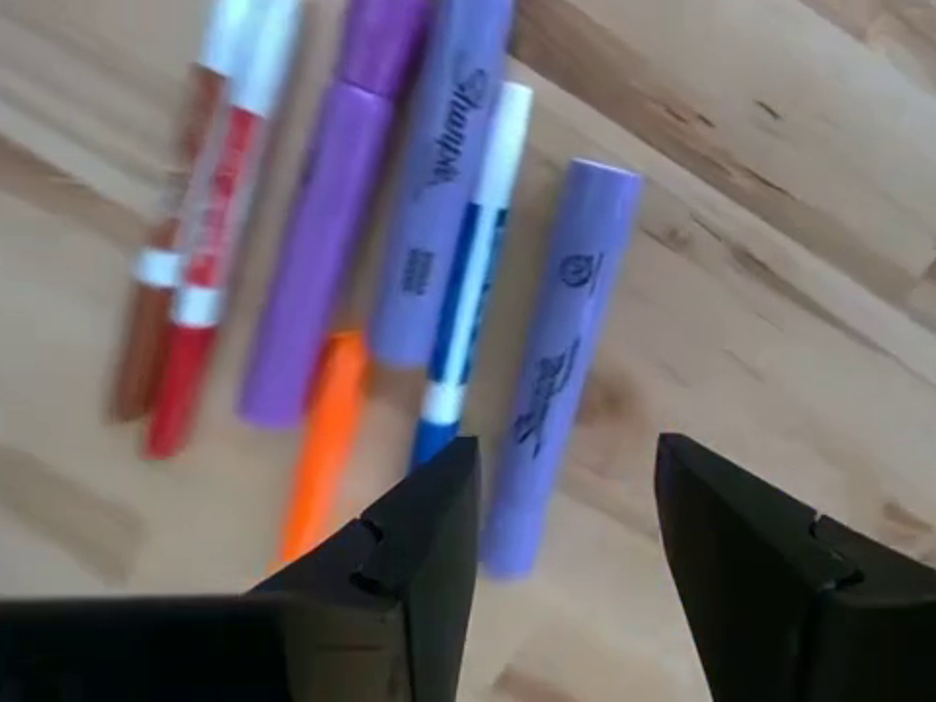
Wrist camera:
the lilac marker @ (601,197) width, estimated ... 16mm.
